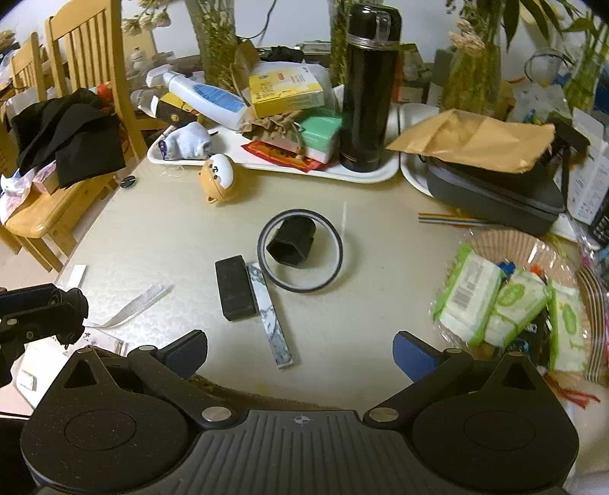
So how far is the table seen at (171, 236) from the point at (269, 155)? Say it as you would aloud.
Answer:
nineteen centimetres
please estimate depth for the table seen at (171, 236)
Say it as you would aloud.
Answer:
thirty-five centimetres
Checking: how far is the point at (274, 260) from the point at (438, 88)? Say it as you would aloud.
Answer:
sixty-four centimetres
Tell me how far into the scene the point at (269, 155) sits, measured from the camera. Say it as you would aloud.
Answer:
forty-one centimetres
